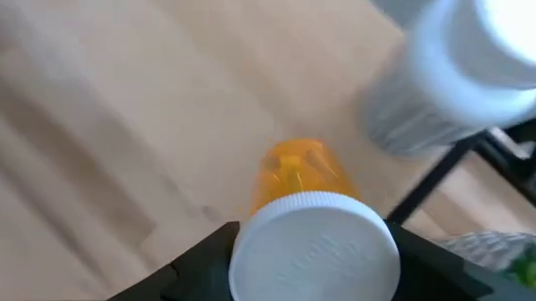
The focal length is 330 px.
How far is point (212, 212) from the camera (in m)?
0.22
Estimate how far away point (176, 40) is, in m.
0.24
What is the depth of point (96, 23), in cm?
23.5
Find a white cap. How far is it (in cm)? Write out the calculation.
Pixel: (311, 260)
Edges: (237, 240), (395, 293)
Size in pixels = √((395 − 237)² + (293 − 240)²) = 167 px
True size ≈ 4.4 cm
Depth = focal length × true size / size in pixels = 330 × 4.4 / 167 = 8.7 cm
